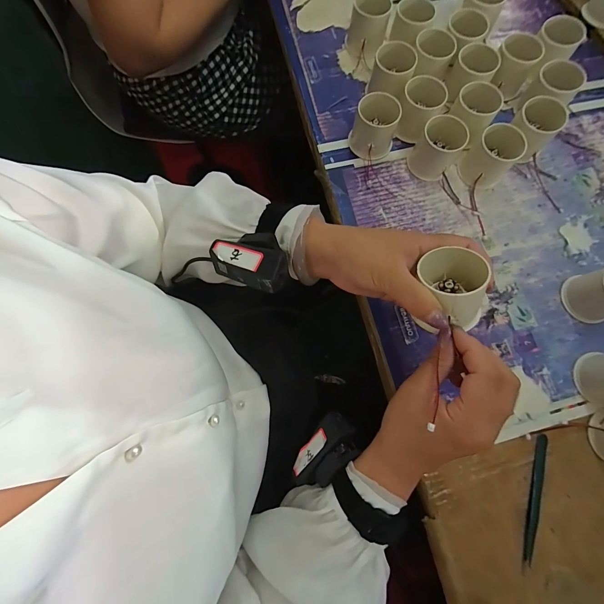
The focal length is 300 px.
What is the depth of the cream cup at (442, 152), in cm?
36.4
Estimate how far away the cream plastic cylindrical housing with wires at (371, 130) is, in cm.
37.2
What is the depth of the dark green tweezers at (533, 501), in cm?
29.8
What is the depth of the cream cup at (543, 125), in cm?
37.2
